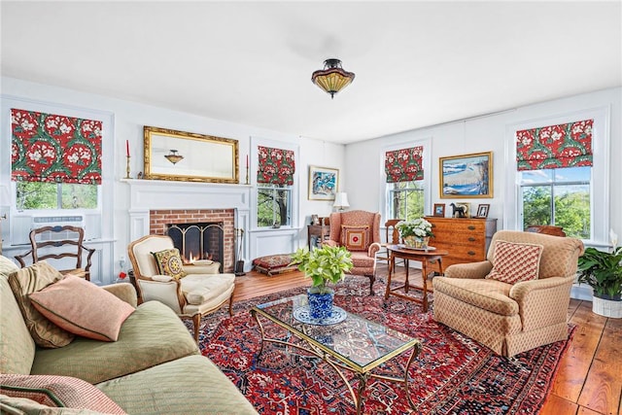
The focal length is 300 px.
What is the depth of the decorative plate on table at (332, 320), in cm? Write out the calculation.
Endpoints: (293, 316), (347, 315)
True size ≈ 37.9 cm
Apparent size = √((347 - 293)² + (316 - 315)²) = 54 px
Depth = focal length · true size / apparent size = 300 · 37.9 / 54 = 210.6 cm
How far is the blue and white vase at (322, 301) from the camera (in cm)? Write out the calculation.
Endpoints: (320, 289), (320, 319)
True size ≈ 21.2 cm
Apparent size = 319 - 289 = 30 px
Depth = focal length · true size / apparent size = 300 · 21.2 / 30 = 212.0 cm
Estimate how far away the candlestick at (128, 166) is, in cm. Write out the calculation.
Endpoints: (128, 155), (128, 178)
True size ≈ 31.0 cm
Apparent size = 178 - 155 = 23 px
Depth = focal length · true size / apparent size = 300 · 31.0 / 23 = 404.3 cm
